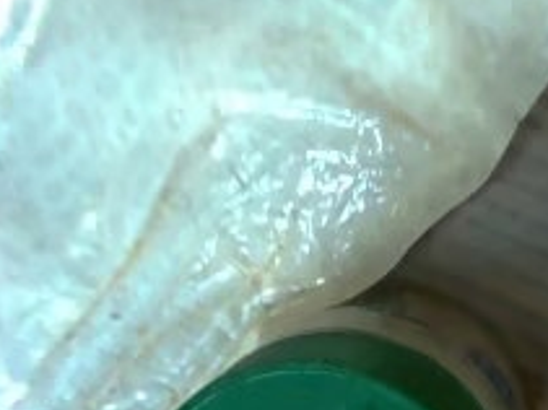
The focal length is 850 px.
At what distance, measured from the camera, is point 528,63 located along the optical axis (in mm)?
172

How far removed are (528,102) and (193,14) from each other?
8.4 cm

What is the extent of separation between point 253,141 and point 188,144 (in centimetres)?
1.6

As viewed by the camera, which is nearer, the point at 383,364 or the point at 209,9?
the point at 383,364

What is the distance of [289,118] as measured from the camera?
0.649 ft

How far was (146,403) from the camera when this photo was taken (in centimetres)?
21.3

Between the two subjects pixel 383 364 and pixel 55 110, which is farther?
pixel 55 110

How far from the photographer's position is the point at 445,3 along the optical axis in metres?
0.184

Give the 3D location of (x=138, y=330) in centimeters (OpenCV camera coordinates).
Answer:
(-3.1, 3.0, 21.3)

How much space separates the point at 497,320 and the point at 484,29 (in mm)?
77

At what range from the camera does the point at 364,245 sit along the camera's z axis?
0.198 meters

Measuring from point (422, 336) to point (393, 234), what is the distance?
3.1cm

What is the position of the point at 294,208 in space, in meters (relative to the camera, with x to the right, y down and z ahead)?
(0.006, 0.001, 0.201)

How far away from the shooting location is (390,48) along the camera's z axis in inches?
7.61

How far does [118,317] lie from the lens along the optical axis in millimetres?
214

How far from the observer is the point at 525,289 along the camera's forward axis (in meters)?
0.209

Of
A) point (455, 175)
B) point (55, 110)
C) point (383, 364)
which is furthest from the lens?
point (55, 110)

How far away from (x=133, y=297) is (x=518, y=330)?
0.313ft

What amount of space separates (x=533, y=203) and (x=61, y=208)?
11.7cm

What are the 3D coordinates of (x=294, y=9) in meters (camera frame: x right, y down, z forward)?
(0.006, -0.047, 0.201)

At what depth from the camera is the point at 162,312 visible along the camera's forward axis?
212mm

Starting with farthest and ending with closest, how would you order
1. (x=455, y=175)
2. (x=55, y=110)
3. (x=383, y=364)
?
(x=55, y=110)
(x=455, y=175)
(x=383, y=364)

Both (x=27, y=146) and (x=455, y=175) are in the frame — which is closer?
(x=455, y=175)
